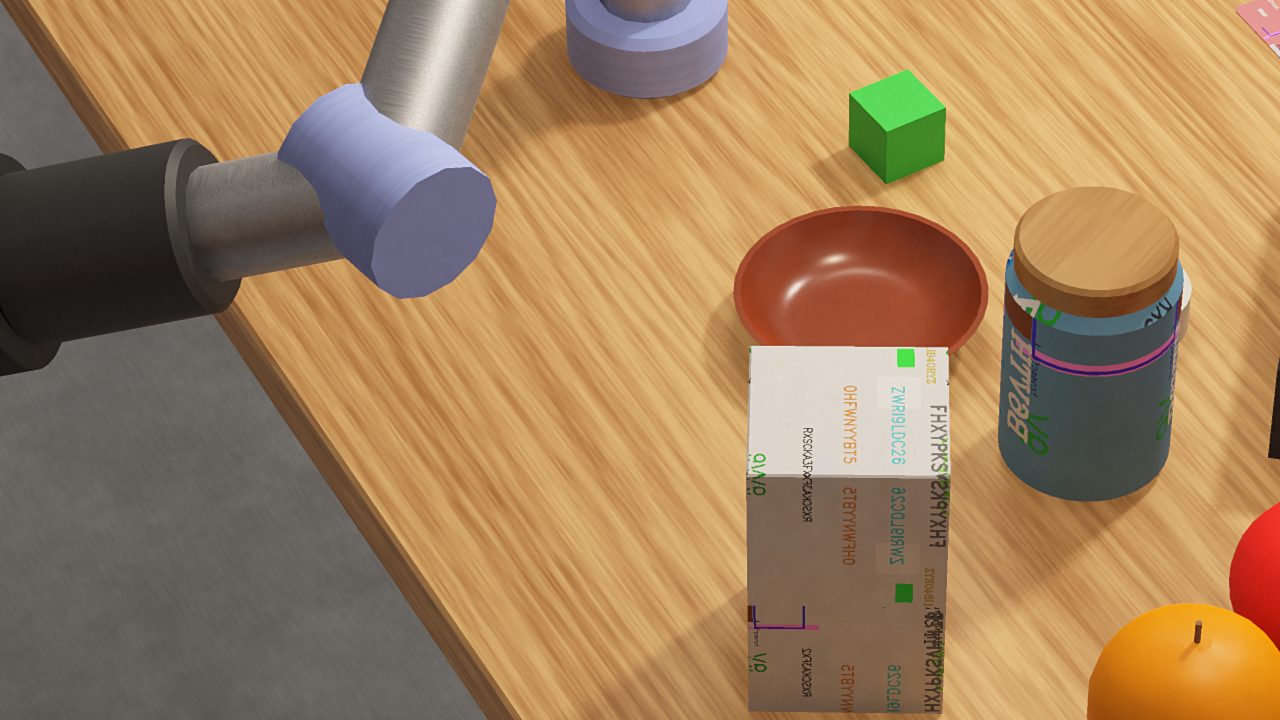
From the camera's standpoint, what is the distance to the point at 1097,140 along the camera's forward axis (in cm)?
193.7

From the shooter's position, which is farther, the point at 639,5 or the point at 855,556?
the point at 639,5

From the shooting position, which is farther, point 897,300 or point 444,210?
point 897,300

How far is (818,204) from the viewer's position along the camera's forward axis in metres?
1.911

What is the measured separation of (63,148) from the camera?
3.399 meters

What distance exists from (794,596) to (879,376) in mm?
90

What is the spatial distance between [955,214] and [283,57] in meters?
0.323

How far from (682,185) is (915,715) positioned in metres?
0.327

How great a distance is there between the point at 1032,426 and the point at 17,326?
1.364 feet

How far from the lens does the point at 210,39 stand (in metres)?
2.003

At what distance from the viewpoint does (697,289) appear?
1873 mm

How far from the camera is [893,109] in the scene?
1908 mm

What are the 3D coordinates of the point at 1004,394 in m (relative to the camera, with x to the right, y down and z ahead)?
(0.148, 0.014, 1.762)

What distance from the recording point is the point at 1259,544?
1.677 metres

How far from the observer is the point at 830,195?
6.282 ft

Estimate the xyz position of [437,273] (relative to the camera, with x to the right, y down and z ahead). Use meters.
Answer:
(-0.074, -0.031, 1.581)

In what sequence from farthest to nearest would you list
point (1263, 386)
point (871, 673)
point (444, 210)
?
point (1263, 386), point (871, 673), point (444, 210)
